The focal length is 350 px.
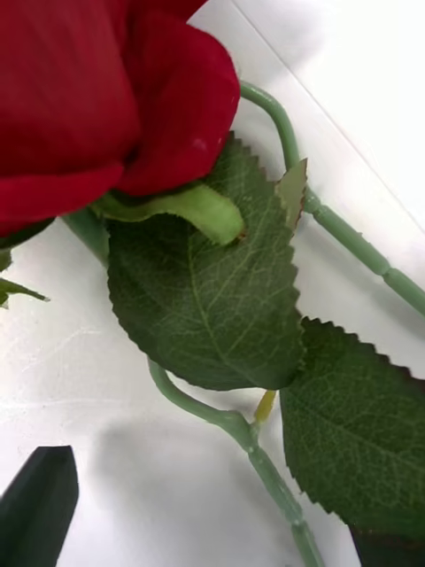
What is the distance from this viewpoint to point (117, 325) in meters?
0.119

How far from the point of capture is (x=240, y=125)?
11.8 cm

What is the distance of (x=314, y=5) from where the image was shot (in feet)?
0.388

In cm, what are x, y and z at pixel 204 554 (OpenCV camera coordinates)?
(-0.2, 9.3, 11.7)

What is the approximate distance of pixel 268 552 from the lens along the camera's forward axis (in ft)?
0.383

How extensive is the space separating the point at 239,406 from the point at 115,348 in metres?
0.047

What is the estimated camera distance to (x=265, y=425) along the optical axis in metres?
0.117

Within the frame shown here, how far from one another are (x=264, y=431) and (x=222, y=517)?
33 mm

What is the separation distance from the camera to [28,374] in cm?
12.0

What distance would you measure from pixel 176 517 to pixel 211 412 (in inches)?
1.60

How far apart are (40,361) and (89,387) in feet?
0.065

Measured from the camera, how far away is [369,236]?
117 millimetres

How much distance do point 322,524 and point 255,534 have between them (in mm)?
23

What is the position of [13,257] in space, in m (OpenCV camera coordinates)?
(-0.069, -0.009, 0.121)

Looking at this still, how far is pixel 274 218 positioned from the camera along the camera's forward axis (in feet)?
0.204

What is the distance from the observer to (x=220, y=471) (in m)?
0.118

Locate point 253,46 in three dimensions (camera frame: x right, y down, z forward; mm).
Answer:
(15, -82, 119)

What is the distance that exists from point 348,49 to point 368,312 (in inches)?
3.56
